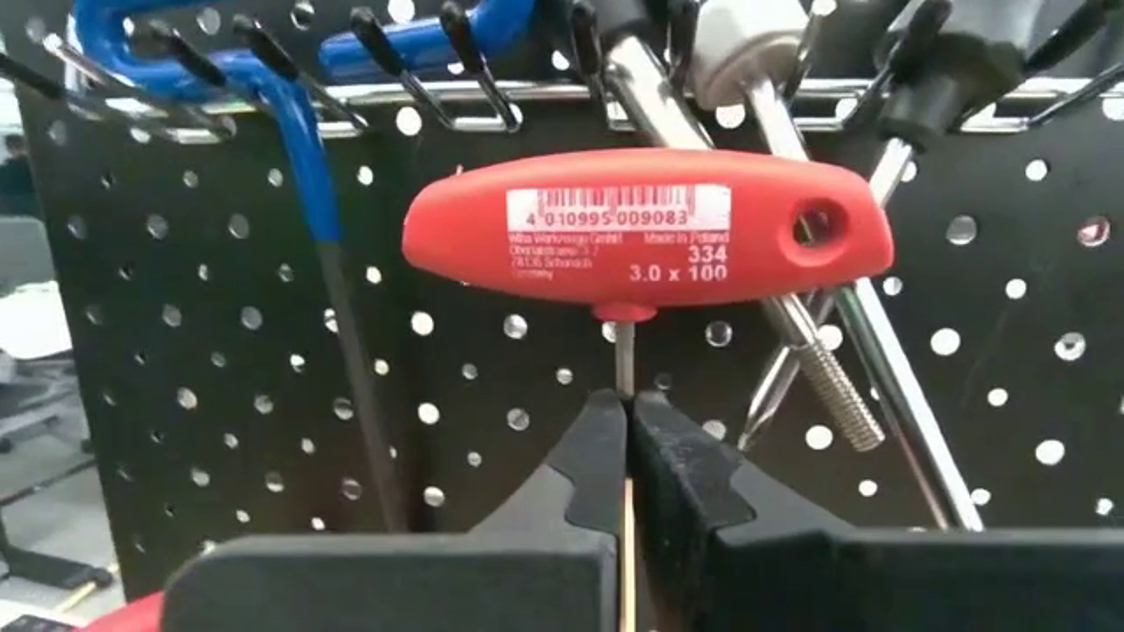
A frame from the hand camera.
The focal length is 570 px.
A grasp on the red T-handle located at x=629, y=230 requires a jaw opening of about 1.0 in.
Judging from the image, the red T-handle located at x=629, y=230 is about 3.0 in long.
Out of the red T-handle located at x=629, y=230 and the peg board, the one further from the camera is the peg board.
